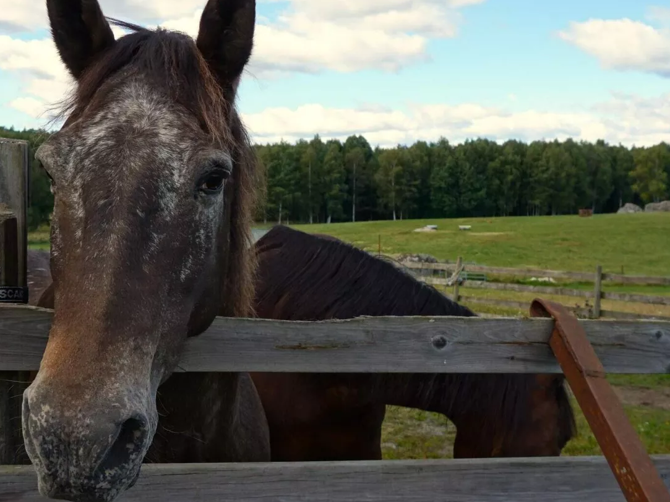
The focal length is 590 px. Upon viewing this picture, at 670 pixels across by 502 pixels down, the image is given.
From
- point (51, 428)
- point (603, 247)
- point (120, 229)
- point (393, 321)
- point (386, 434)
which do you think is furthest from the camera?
point (603, 247)

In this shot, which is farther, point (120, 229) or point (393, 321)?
point (393, 321)

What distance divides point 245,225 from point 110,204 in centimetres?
77

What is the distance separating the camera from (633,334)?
2627mm

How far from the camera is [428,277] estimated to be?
22.3 metres

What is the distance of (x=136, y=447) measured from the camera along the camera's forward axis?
1499mm

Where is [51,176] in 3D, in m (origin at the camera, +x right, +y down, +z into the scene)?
(-0.98, -0.26, 1.92)

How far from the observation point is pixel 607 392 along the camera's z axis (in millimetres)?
2296

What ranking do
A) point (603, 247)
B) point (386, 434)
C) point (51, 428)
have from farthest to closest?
point (603, 247)
point (386, 434)
point (51, 428)

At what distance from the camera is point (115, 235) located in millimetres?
1664

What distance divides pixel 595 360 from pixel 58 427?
6.33 ft

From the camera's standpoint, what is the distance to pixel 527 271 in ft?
67.9

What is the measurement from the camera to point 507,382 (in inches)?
147

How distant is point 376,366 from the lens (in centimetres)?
236

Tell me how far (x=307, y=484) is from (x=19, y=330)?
4.03 ft

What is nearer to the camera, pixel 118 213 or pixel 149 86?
pixel 118 213

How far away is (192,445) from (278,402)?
170 centimetres

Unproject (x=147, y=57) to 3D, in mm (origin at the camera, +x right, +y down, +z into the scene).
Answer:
(-686, -711, 2062)

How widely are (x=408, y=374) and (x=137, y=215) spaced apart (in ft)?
8.93

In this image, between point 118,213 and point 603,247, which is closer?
point 118,213

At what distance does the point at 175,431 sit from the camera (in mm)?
2289

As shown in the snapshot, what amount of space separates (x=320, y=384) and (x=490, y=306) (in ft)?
53.1

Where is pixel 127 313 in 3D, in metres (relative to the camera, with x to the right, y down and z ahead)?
(-0.59, 0.18, 1.62)
